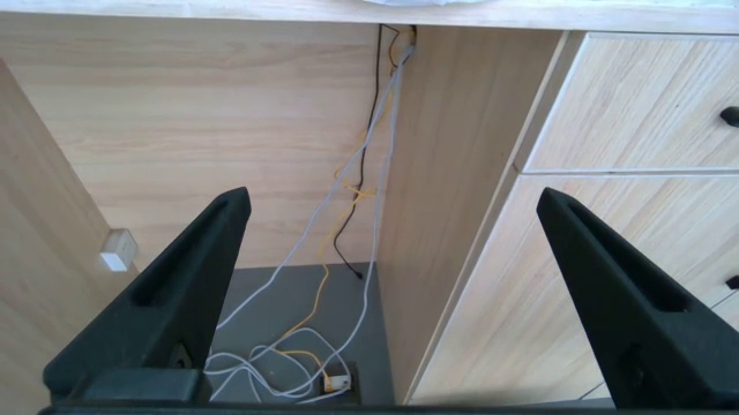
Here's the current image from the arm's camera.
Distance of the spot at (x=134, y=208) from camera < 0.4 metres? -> no
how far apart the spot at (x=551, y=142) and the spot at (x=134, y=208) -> 0.996 metres
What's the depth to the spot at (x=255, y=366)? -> 1.030 metres
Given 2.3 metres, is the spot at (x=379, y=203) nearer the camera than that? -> yes
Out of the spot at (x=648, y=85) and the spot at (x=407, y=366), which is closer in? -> the spot at (x=648, y=85)
